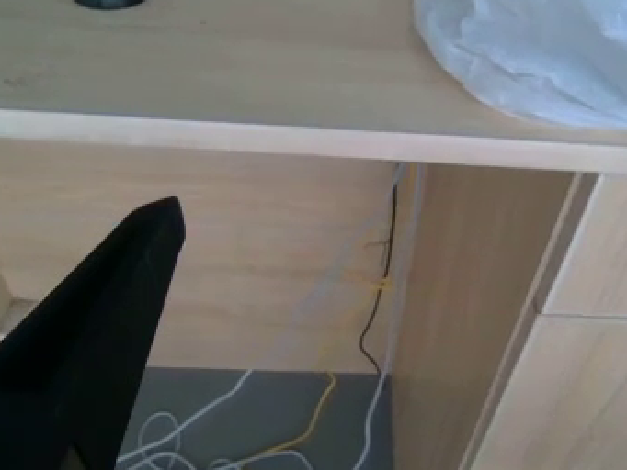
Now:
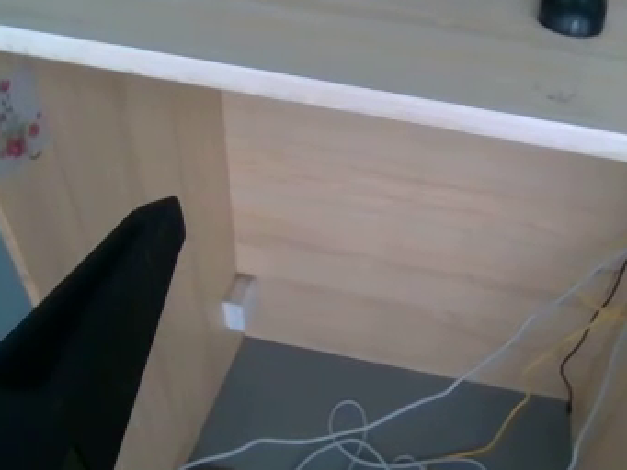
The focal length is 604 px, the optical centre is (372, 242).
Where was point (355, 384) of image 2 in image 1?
[167, 392]
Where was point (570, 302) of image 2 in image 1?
[355, 280]
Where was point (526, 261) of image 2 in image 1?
[299, 245]
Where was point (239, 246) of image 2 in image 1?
[5, 272]
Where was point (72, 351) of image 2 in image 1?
on the gripper
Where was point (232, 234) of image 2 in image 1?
out of view
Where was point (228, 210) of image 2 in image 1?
out of view
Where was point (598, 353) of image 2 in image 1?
[395, 327]
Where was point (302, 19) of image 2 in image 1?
out of view
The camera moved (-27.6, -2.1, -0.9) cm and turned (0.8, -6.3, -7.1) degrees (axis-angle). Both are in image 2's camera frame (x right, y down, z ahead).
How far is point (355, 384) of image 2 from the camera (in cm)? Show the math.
Match in image 1: (167, 392)
Lens distortion: small
Corrected for the turn = (167, 392) rotated by (-0.8, 6.3, 7.1) degrees = (221, 374)
Shift in x = 221 - 355 = -134 px
Pixels from centre = 221 - 372 = -151 px
Depth = (focal length * move right - pixels from centre * move ahead) / shift = (604 * (-27.6) - (-151) * (-0.9)) / (-134) = (-16670.4 - 135.9) / (-134) = -16806.3 / (-134) = 125.4 cm
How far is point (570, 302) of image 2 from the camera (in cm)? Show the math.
Match in image 1: (355, 280)
Lens distortion: small
Corrected for the turn = (355, 280) rotated by (-0.8, 6.3, 7.1) degrees = (416, 290)
Shift in x = 416 - 570 = -154 px
Pixels from centre = 416 - 372 = 44 px
Depth = (focal length * move right - pixels from centre * move ahead) / shift = (604 * (-27.6) - 44 * (-0.9)) / (-154) = (-16670.4 - (-39.6)) / (-154) = -16630.8 / (-154) = 108.0 cm
